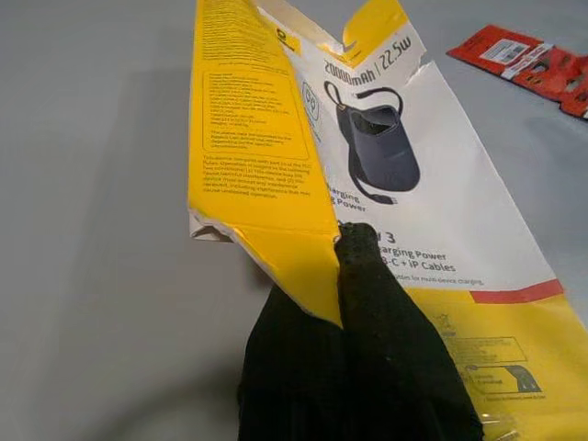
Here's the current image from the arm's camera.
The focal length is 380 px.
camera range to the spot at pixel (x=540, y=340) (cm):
11.0
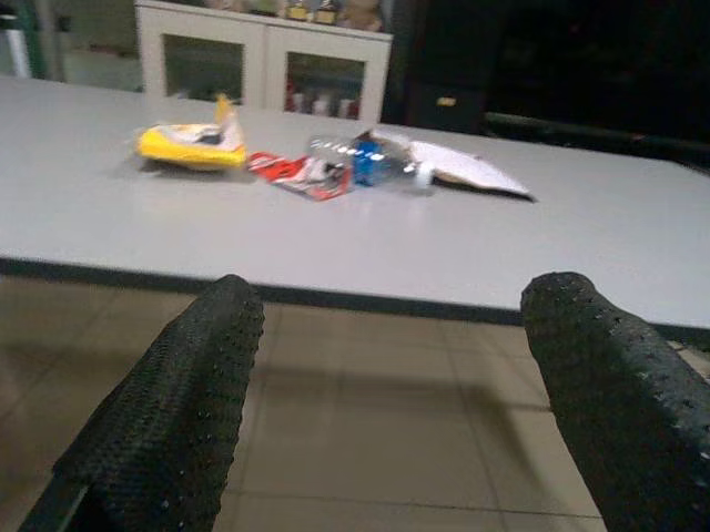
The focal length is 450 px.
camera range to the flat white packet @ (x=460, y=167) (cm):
58.6
